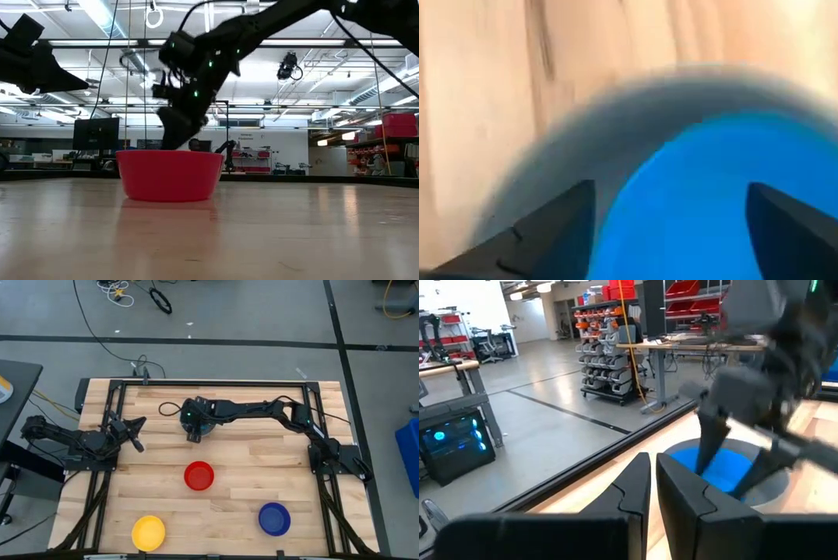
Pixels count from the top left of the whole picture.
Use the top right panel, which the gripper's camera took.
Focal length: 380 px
Which side would I find the grey bowl located at <564, 153> on relative to my fingers, left or right? Return JSON. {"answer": "left"}
